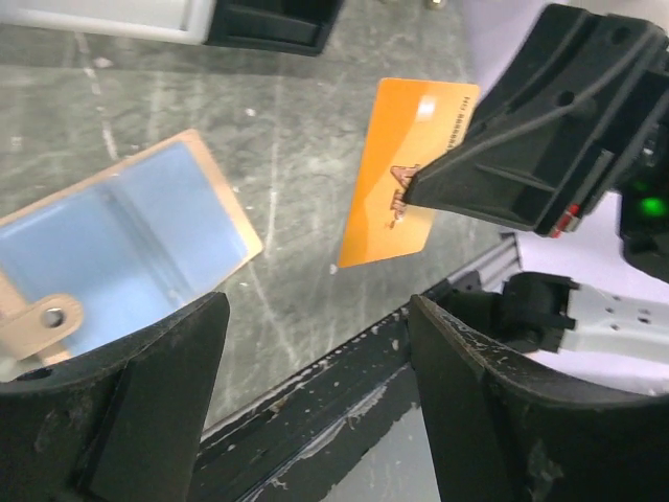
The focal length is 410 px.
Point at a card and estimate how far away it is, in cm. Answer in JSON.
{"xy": [421, 117], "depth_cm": 16.3}
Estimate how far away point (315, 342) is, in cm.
37.3
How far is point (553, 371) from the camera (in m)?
0.082
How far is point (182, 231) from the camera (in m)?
0.282
